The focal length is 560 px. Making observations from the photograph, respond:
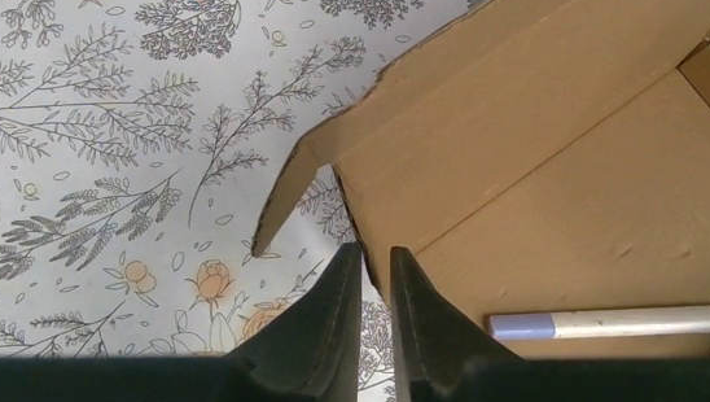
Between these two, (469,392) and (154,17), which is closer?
(469,392)

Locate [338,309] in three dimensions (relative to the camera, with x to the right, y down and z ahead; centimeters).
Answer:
(-0.3, 1.9, 9.9)

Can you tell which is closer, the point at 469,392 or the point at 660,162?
the point at 469,392

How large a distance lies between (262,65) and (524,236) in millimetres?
161

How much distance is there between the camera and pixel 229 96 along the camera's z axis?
29.0cm

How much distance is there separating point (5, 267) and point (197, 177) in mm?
103

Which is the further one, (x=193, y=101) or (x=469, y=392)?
(x=193, y=101)

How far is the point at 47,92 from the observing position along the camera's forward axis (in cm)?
29.1

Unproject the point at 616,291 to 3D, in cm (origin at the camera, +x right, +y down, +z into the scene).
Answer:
(13.2, 4.6, 27.5)

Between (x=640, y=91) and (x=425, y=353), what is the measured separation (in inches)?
10.01

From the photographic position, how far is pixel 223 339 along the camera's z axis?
0.28m

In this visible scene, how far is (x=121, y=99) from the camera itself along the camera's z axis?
0.29 meters

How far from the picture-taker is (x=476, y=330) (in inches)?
3.48

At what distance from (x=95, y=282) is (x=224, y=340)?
0.07 m

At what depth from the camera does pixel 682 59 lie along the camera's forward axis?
0.899 ft

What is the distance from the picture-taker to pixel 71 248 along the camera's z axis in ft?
0.94

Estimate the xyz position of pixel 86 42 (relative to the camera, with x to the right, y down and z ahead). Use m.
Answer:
(-0.139, -0.082, 0.292)

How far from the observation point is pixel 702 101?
28.2cm

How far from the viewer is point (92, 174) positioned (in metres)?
0.29

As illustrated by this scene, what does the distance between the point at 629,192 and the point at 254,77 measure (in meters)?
0.20

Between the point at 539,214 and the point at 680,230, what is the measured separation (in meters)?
0.07
